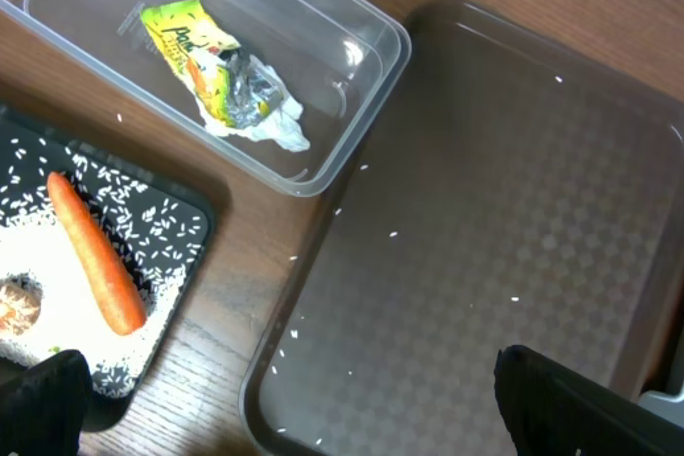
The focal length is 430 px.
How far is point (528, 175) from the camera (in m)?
0.37
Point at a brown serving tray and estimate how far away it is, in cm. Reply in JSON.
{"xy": [509, 237], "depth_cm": 36.4}
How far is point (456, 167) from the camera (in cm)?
36.7
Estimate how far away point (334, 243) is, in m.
0.35
